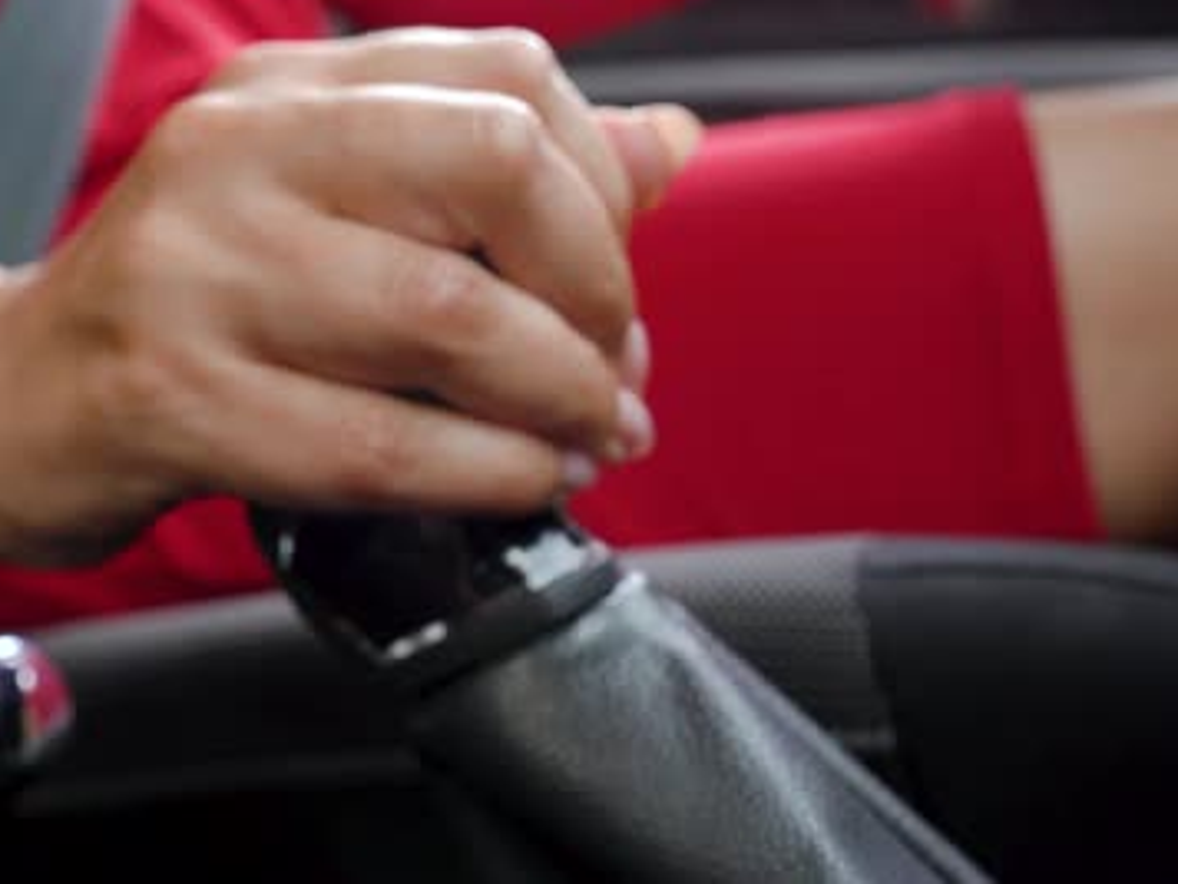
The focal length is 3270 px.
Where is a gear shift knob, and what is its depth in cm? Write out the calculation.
Position in the image: (435, 584)
Endpoints: (276, 574), (613, 587)
Apparent size = √((613 - 276)² + (587 - 574)²) = 337 px
True size ≈ 6.0 cm
Depth = focal length · true size / apparent size = 3270 · 6.0 / 337 = 58.2 cm
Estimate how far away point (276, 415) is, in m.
0.58
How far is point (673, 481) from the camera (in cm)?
85.5
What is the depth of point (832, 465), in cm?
85.1
